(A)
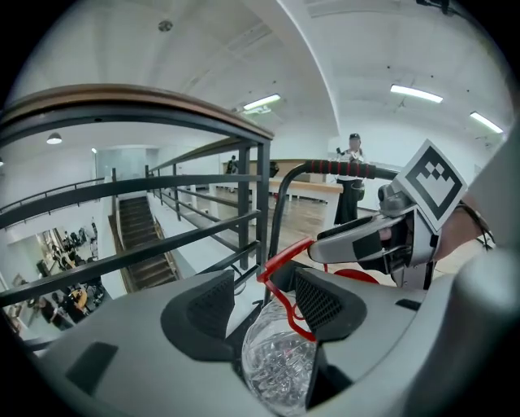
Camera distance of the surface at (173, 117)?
9.2 in

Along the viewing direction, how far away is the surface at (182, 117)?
9.9 in

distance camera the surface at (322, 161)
12.7 in

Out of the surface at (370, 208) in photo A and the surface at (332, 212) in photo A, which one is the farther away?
the surface at (370, 208) in photo A

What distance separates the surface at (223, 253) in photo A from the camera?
44.6 in

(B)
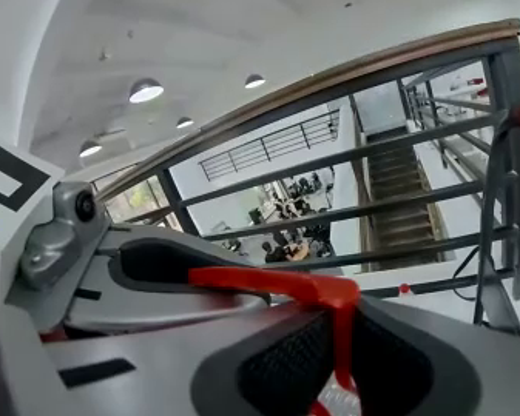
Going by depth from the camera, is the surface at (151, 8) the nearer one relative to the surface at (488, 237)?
no

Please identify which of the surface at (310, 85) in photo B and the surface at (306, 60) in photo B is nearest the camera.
the surface at (310, 85) in photo B

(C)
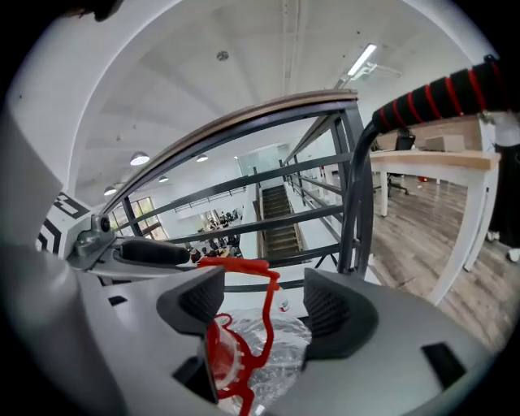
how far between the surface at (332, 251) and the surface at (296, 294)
14.7 in

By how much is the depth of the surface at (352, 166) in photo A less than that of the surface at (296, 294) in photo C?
13.6 in

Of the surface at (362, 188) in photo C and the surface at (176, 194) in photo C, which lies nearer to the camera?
the surface at (362, 188) in photo C

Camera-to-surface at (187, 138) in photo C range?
15.0 in

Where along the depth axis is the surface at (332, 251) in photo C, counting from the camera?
18.1 in

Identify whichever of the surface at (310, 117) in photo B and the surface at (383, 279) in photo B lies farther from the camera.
the surface at (310, 117) in photo B

